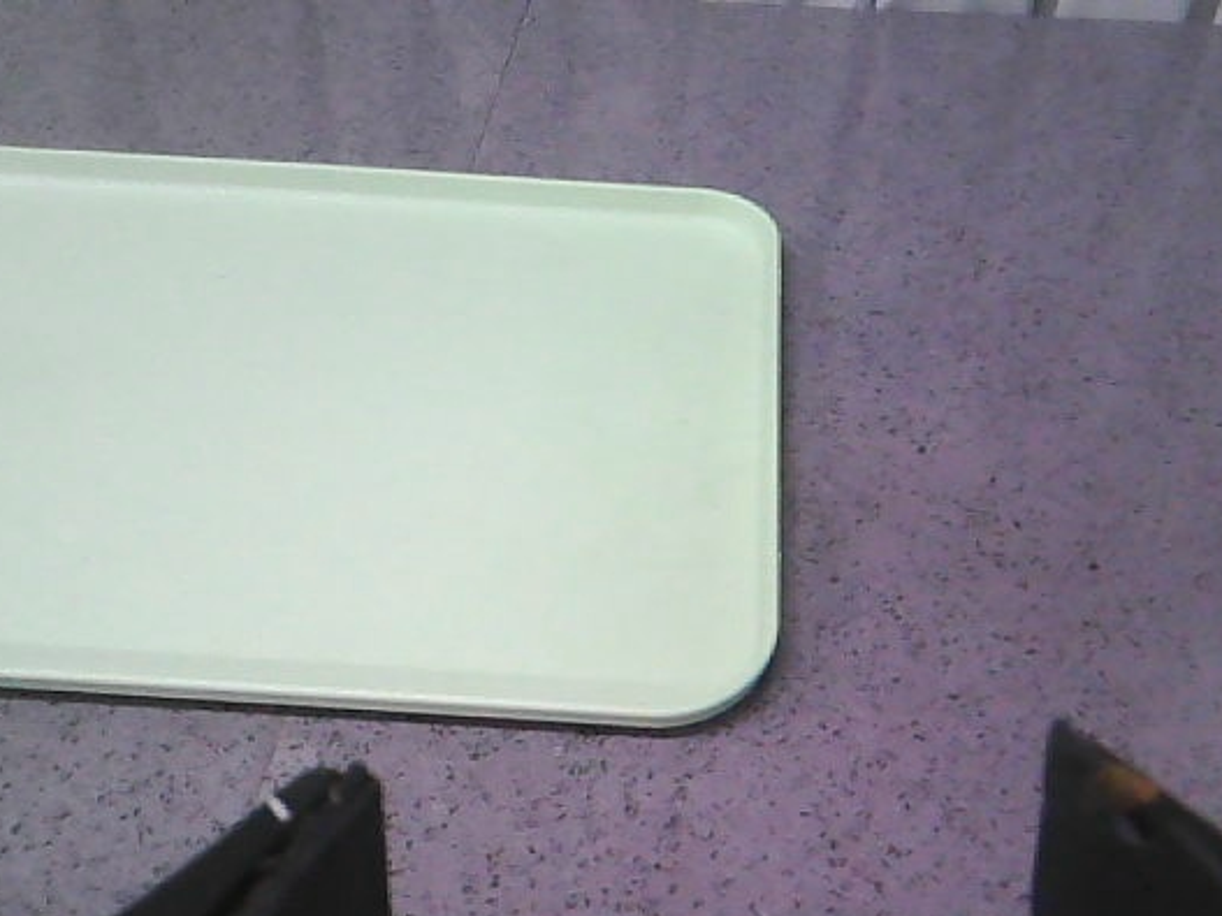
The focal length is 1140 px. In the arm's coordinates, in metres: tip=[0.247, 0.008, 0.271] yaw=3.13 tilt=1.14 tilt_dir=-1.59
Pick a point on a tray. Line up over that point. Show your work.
Tray: pixel (309, 434)
Where the gripper would land: below the image
Gap right in the image ≈ -0.127 m
Gap up in the image ≈ 0.233 m
Image right, in the arm's axes = (cos(yaw), sin(yaw)) = (cos(3.13), sin(3.13)) = (-1.000, 0.012)
Image up, in the arm's axes = (-sin(yaw), cos(yaw)) = (-0.012, -1.000)
Move = gap right × image right + gap up × image up = -0.127 × (-1.000, 0.012) + 0.233 × (-0.012, -1.000) = (0.124, -0.235) m
New position = tip + move = (0.247, 0.008) + (0.124, -0.235) = (0.371, -0.227) m
Distance to move = √(0.124² + (-0.235)²) = 0.266 m
Already lined up (within 0.02 m)? 0.266 ≥ 0.02, so no
